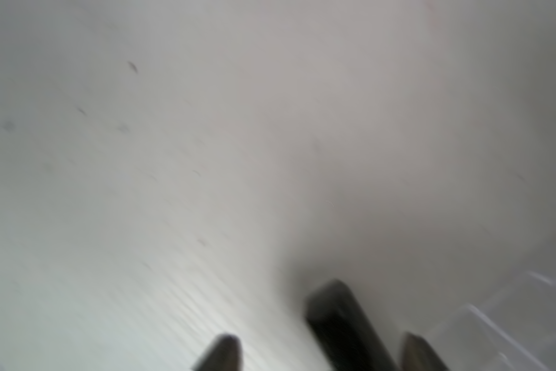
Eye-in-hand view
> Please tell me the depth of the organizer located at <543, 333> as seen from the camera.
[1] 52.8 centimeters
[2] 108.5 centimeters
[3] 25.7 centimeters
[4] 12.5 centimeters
4
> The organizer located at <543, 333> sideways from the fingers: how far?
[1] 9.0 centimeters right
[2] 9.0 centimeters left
1
